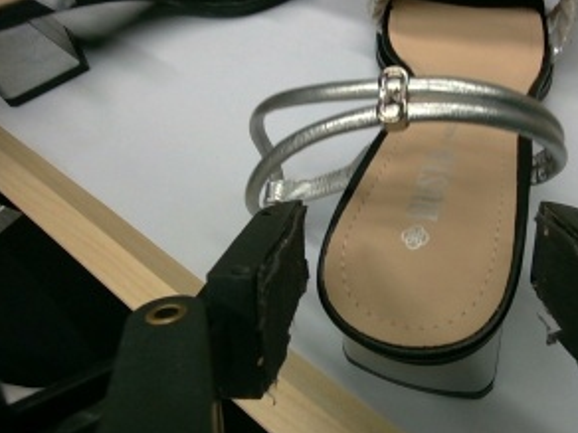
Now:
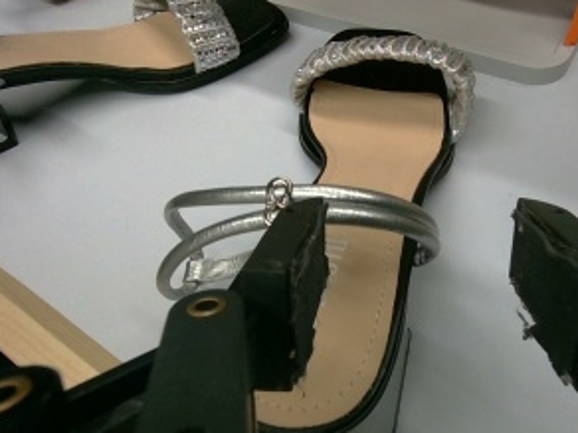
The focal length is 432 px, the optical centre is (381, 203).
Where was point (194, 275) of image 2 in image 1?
[275, 196]
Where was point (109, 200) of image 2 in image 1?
[182, 124]
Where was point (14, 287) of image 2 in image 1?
[96, 207]
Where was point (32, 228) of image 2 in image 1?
[108, 151]
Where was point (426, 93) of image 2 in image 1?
[521, 9]
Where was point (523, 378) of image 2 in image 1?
out of view
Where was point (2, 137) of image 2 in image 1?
[75, 61]
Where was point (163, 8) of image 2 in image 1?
out of view
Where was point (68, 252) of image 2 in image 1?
[144, 174]
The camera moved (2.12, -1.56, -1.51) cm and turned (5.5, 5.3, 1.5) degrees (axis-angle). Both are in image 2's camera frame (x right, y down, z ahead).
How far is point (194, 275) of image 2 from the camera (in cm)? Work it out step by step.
Same point in image 1: (275, 196)
Lens distortion: small
Without the rotation = (275, 196) rotated by (-5.5, -5.3, -1.5) degrees = (231, 241)
Shift in x = 231 - 194 = 37 px
Pixels from centre = 231 - 381 = -150 px
Depth = (focal length * move right - pixels from centre * move ahead) / shift = (432 * 2.12 - (-150) * (-1.51)) / 37 = (915.84 - 226.5) / 37 = 689.34 / 37 = 18.6 cm
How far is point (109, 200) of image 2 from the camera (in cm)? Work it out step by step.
Same point in image 1: (182, 124)
Lens distortion: small
Without the rotation = (182, 124) rotated by (-5.5, -5.3, -1.5) degrees = (133, 169)
Shift in y = 169 - 200 = -31 px
Pixels from centre = 169 - 203 = -34 px
Depth = (focal length * move down - pixels from centre * move ahead) / shift = (432 * (-1.56) - (-34) * (-1.51)) / (-31) = (-673.92 - 51.34) / (-31) = -725.26 / (-31) = 23.4 cm
